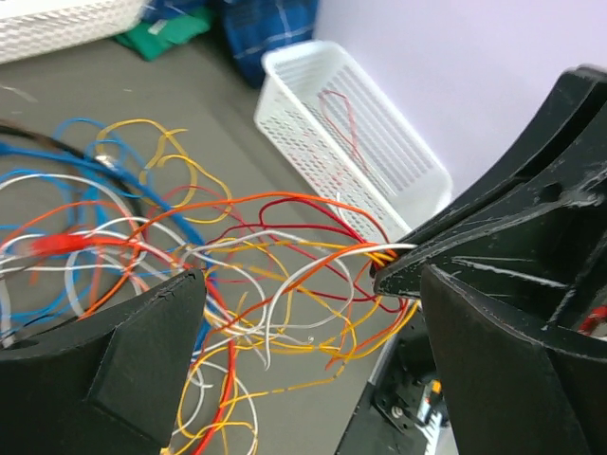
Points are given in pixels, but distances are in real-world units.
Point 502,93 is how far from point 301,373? 53.6 centimeters
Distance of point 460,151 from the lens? 67.3 centimeters
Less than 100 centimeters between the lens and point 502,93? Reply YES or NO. YES
